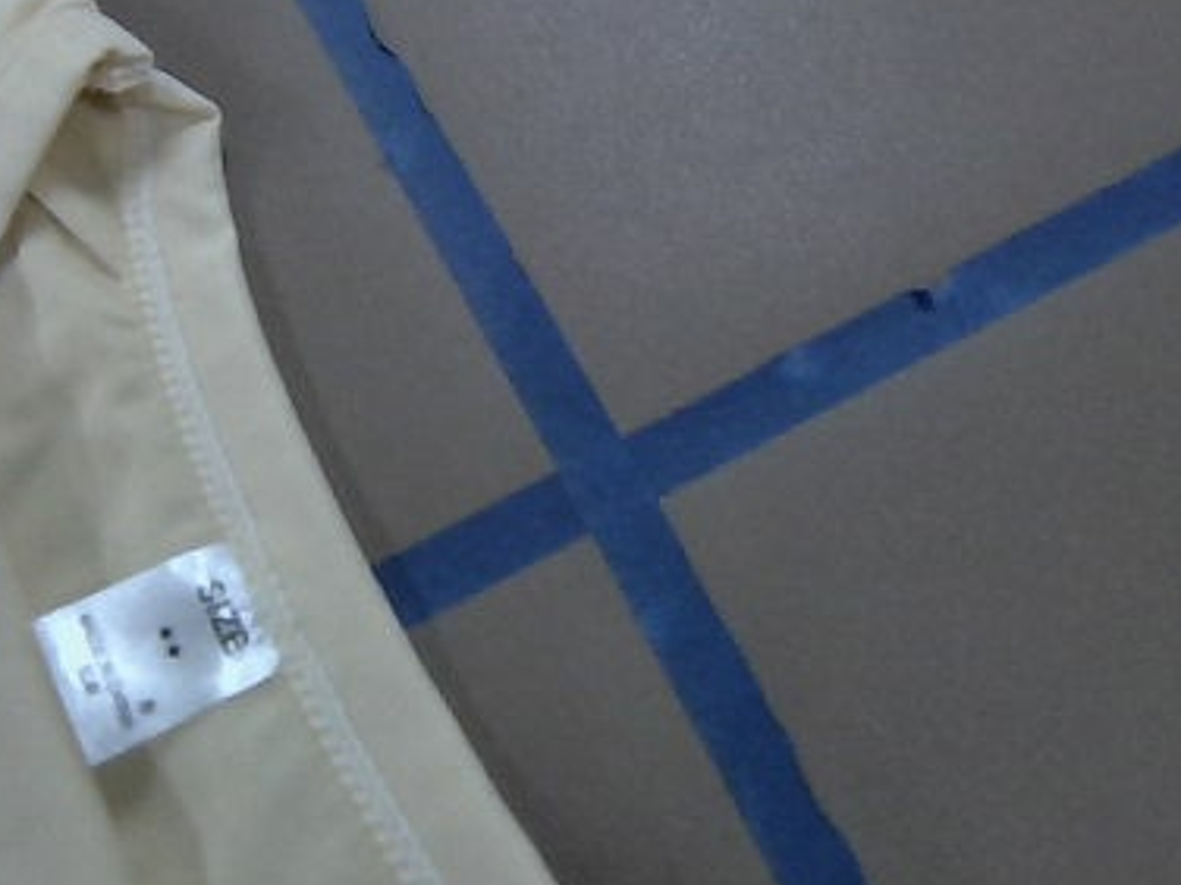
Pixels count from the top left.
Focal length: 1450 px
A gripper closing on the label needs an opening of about 2.7 cm.
